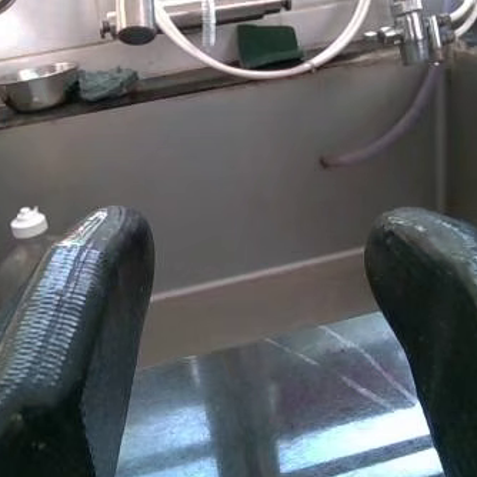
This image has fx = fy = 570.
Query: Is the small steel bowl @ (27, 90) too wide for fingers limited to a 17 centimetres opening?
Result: No
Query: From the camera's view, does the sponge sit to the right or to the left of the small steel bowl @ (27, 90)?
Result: right
